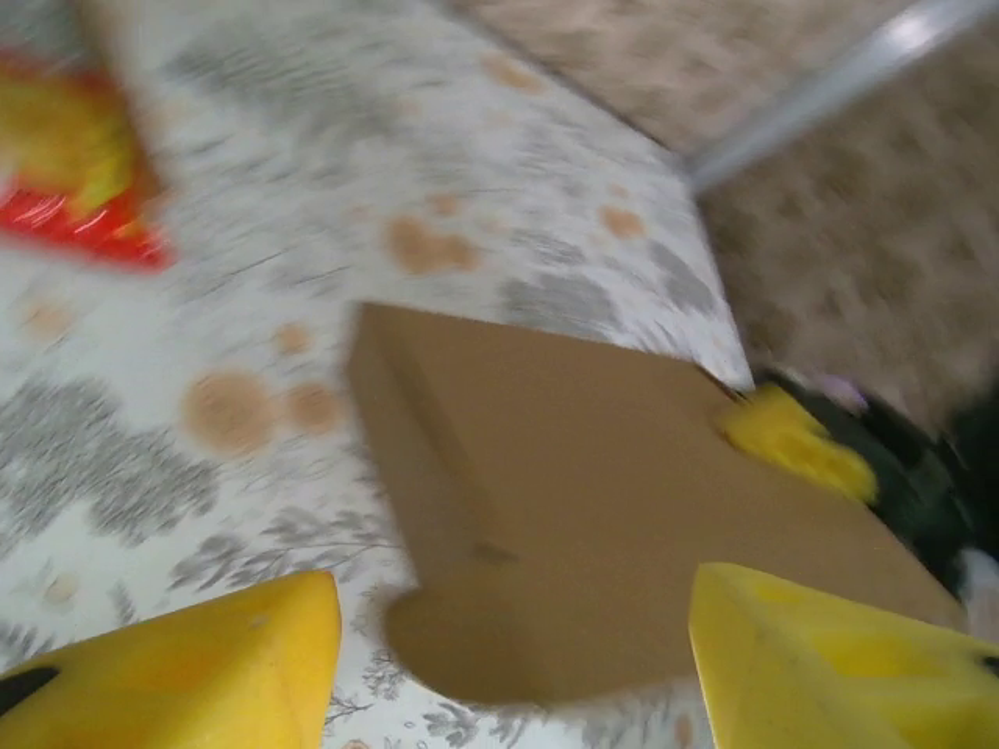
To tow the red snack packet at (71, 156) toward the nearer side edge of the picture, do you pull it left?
yes

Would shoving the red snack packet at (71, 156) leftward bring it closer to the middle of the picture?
no

